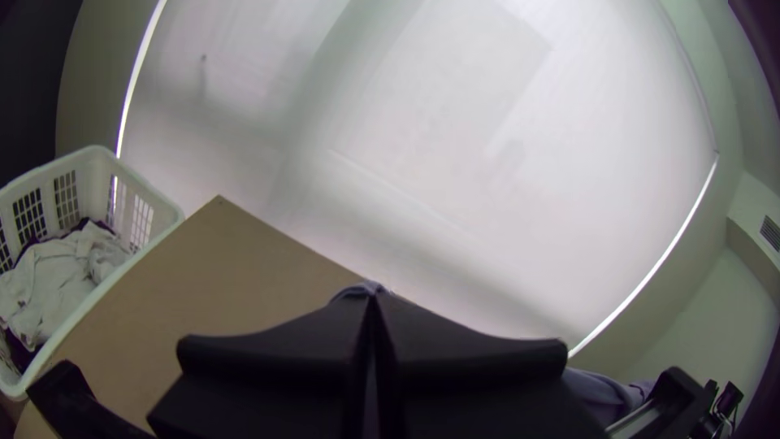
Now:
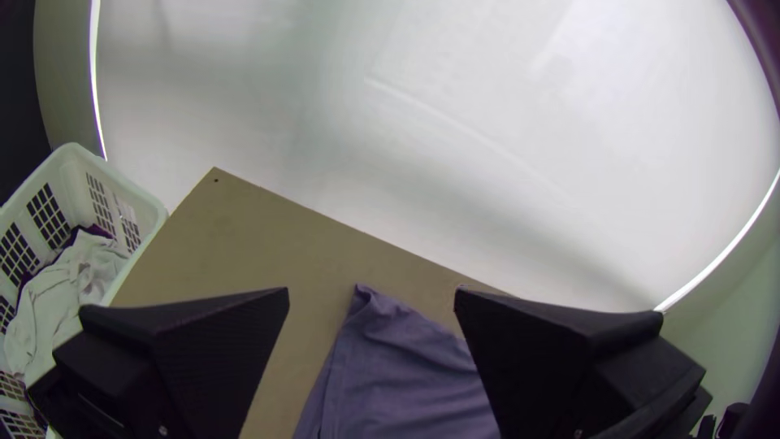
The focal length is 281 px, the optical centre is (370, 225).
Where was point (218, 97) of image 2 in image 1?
[231, 145]
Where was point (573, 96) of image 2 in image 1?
[461, 160]
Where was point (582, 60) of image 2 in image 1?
[467, 135]
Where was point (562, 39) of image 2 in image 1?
[453, 123]
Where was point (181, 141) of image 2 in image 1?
[193, 171]
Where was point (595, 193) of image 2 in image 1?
[489, 228]
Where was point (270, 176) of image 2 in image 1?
[256, 208]
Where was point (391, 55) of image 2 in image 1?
[346, 135]
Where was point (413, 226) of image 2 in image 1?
[353, 253]
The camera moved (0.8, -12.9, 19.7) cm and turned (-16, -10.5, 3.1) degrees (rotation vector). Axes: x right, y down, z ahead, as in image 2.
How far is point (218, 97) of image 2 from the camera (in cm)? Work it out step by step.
Same point in image 1: (231, 145)
Lens distortion: too large to triangulate
Depth by eye: about 36.4 cm
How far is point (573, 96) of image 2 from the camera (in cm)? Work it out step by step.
Same point in image 1: (461, 160)
Lens distortion: too large to triangulate
Depth by eye: about 28.0 cm
